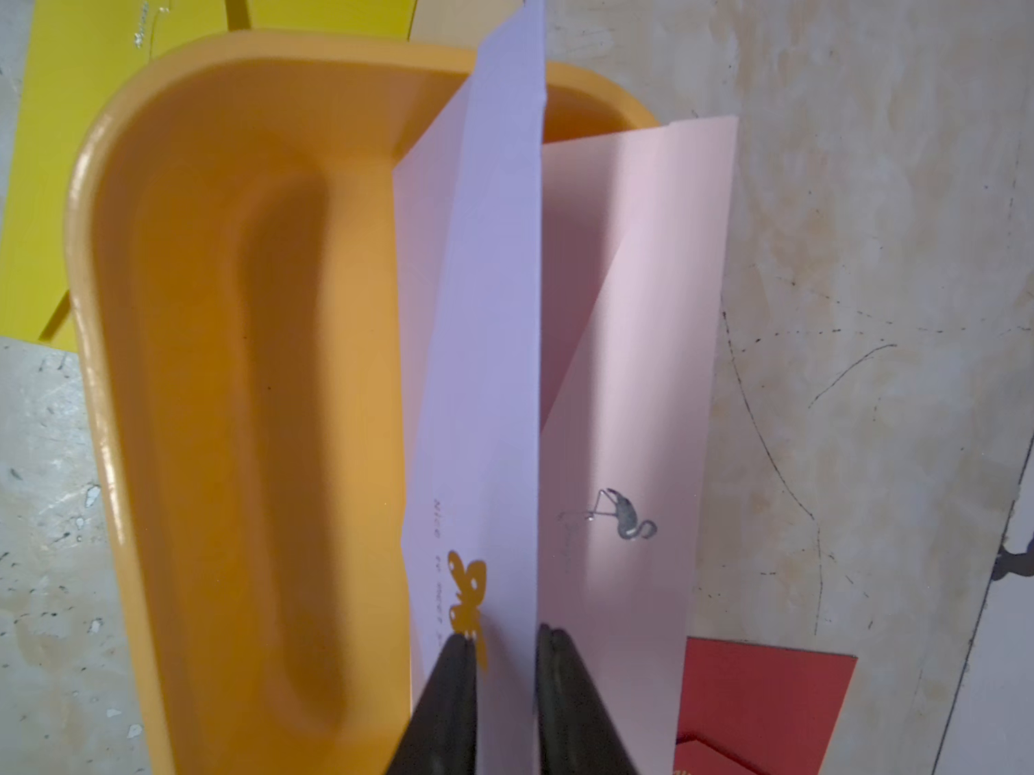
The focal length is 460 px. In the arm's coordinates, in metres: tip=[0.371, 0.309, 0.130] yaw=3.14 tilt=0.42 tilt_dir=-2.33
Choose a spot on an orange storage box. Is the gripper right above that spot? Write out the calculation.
Orange storage box: at (231, 212)
Spot straight below the gripper: (508, 658)
Gap right in the image ≈ -0.067 m
Gap up in the image ≈ 0.097 m
Image right, in the arm's axes = (cos(yaw), sin(yaw)) = (cos(3.14), sin(3.14)) = (-1.000, 0.002)
Image up, in the arm's axes = (-sin(yaw), cos(yaw)) = (-0.002, -1.000)
Move = gap right × image right + gap up × image up = -0.067 × (-1.000, 0.002) + 0.097 × (-0.002, -1.000) = (0.067, -0.097) m
Target = tip + move = (0.371, 0.309) + (0.067, -0.097) = (0.438, 0.212) m
Distance to move = √(0.067² + (-0.097)²) = 0.118 m
Lined up (within 0.02 m)? 0.118 ≥ 0.02, so no
